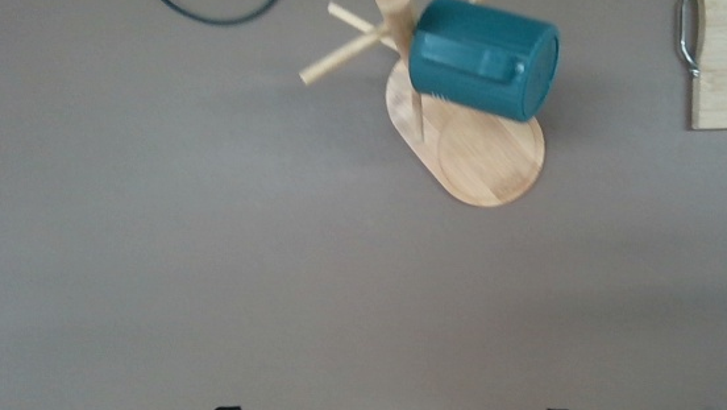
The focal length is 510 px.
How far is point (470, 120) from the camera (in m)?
0.62
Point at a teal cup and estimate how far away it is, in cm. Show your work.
Pixel: (481, 57)
Opposite edges: (470, 106), (497, 10)
Size in the image = sqrt((497 - 470)^2 + (106 - 10)^2) = 100 px
True size ≈ 7.3 cm
Depth = focal length * true size / size in the image = 510 * 7.3 / 100 = 37.2 cm
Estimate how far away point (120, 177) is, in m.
0.66
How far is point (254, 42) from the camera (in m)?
0.63
